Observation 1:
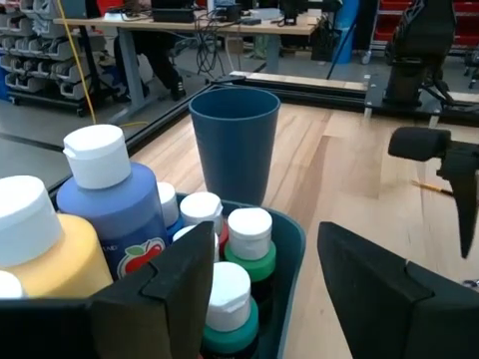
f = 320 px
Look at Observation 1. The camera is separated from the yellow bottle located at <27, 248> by 11 cm.
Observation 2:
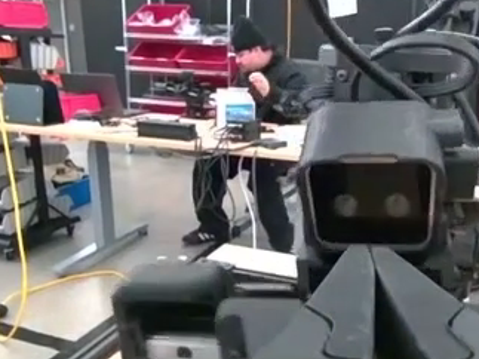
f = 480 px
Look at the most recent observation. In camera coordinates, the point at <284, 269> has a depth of 75 cm.
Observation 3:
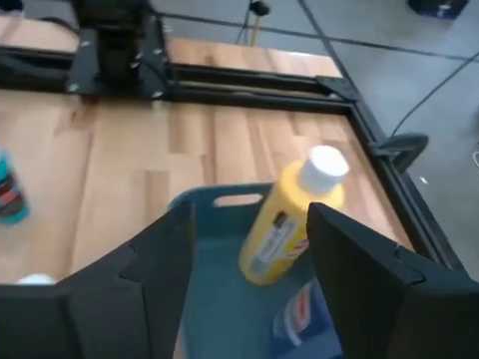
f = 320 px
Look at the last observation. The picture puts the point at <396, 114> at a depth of 221 cm.
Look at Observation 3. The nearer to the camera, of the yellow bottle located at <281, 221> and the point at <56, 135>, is the yellow bottle located at <281, 221>.
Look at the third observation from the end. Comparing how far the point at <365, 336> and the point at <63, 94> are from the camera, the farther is the point at <63, 94>.
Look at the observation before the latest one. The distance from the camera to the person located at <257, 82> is 239 cm.
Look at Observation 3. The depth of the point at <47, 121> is 39 cm.
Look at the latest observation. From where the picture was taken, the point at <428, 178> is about 186 cm away.
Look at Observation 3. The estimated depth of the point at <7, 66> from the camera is 39 cm.
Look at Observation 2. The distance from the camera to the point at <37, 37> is 279 cm.
